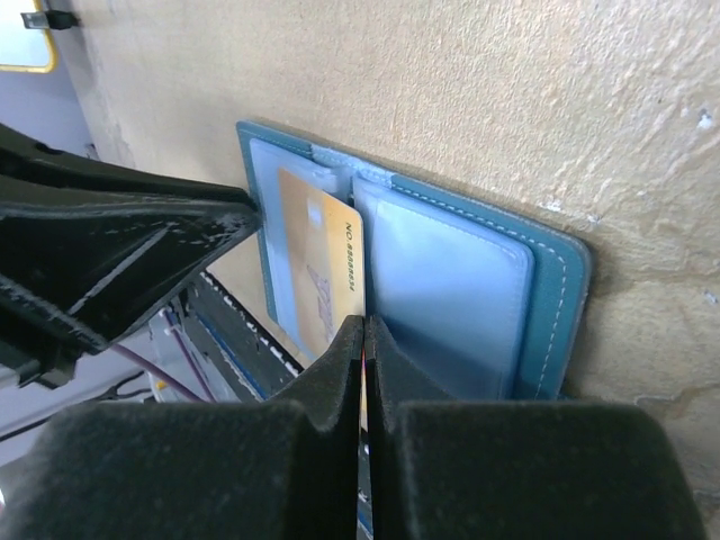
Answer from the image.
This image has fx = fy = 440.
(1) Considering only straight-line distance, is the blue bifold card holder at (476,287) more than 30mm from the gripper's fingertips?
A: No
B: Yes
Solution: B
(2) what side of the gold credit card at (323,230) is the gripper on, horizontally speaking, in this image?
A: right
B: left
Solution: A
